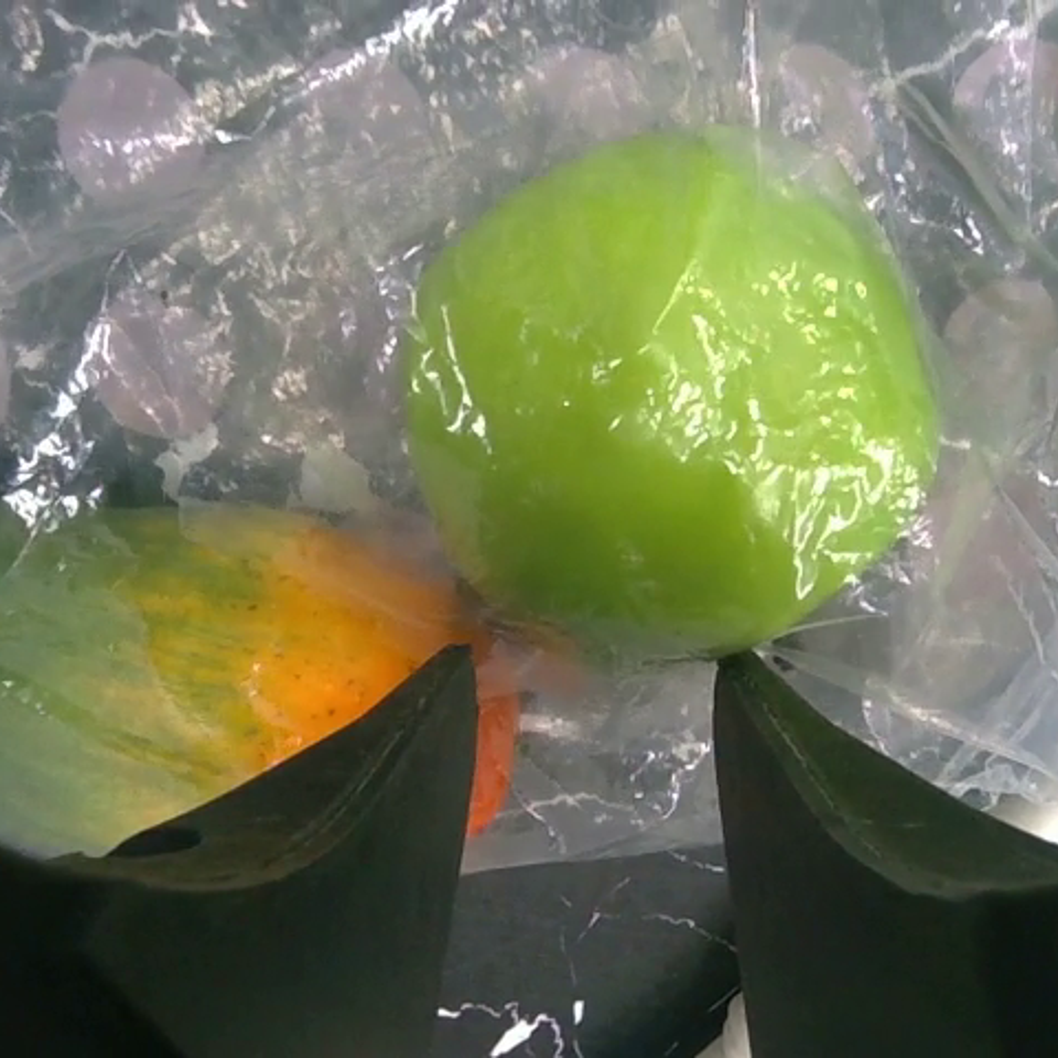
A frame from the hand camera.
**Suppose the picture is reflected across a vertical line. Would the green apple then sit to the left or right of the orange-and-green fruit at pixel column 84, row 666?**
left

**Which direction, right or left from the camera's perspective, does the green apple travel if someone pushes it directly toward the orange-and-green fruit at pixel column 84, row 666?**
left

